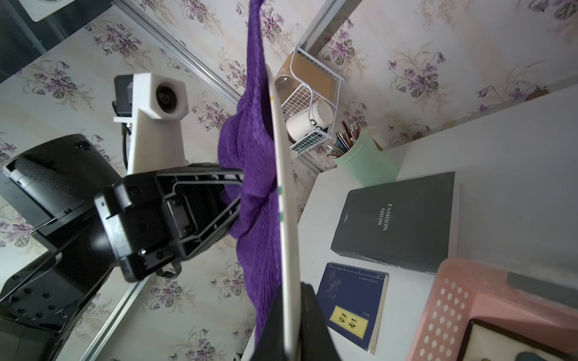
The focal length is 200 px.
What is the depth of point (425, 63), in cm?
46.6
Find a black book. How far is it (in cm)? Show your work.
Location: (398, 221)
Opposite edges: (340, 217), (457, 223)
Apparent size = √((457 − 340)² + (223 − 217)²) = 117 px
True size ≈ 26.4 cm
Depth = focal length × true size ÷ apparent size = 200 × 26.4 ÷ 117 = 45.1 cm
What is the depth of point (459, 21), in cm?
38.9
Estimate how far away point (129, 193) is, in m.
0.135
